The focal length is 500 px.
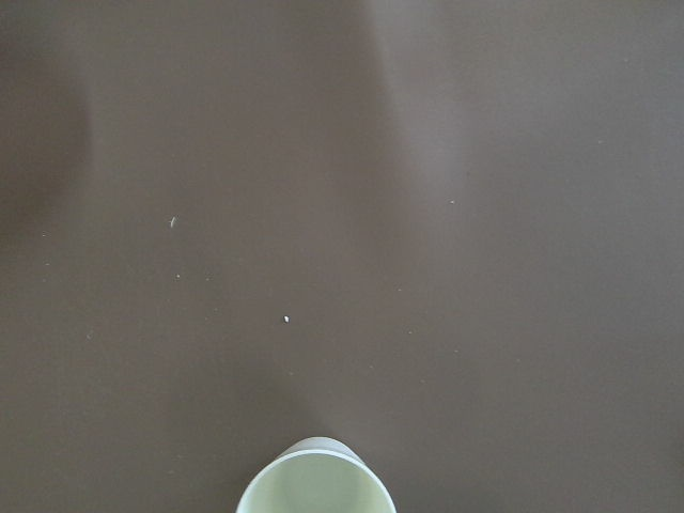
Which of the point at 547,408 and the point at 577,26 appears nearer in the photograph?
the point at 547,408

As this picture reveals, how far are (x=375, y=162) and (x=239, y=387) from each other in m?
0.177

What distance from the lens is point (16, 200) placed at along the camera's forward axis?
335 mm

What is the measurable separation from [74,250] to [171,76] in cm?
13.8

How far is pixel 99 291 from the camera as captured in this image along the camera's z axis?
12.88 inches

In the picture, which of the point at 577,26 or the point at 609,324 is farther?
the point at 577,26

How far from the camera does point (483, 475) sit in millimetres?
316

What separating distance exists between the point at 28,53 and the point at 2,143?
0.068m

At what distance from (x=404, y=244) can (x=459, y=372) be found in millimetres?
92

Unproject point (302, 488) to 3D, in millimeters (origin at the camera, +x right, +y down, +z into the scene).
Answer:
(-24, 142, 307)

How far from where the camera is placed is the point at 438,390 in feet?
1.062

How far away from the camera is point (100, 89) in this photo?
0.349 meters

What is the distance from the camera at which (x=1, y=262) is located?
0.328m

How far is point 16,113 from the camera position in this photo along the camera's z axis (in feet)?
1.130

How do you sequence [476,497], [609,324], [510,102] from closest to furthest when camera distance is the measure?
[476,497], [609,324], [510,102]

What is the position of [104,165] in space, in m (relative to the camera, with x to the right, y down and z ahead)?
(-0.163, -0.065, 0.341)

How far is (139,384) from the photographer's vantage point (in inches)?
12.54

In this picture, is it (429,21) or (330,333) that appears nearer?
(330,333)

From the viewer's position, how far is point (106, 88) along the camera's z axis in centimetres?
34.9

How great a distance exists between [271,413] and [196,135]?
0.641 feet

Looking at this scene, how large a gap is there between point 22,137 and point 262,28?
184 millimetres

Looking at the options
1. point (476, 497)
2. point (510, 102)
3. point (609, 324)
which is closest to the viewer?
point (476, 497)

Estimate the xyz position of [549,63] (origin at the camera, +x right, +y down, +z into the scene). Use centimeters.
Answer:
(15.2, -14.4, 36.5)
